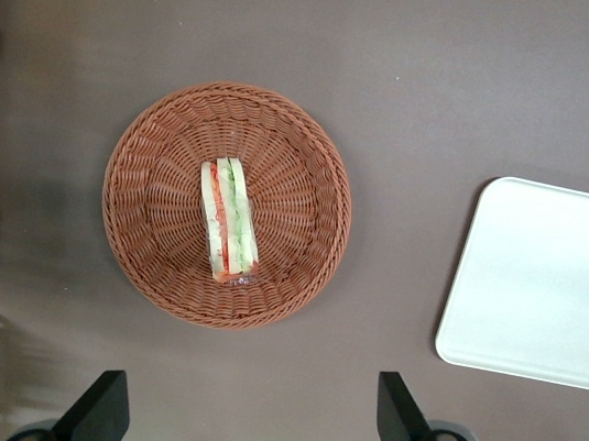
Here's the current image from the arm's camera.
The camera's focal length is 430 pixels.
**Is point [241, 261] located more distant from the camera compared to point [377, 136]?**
no

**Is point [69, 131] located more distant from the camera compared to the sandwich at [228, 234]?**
yes

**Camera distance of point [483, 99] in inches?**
20.9 inches

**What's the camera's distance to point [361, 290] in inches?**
22.8 inches

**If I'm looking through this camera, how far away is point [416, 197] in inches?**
21.8 inches

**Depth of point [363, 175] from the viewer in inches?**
21.6 inches

